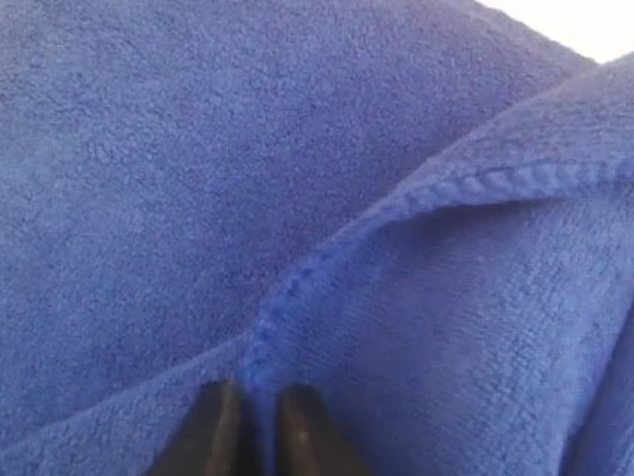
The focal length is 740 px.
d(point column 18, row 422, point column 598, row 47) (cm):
15.8
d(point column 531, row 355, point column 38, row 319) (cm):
9.5
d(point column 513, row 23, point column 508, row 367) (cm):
9.5
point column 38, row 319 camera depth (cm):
14.9
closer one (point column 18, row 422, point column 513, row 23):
point column 18, row 422
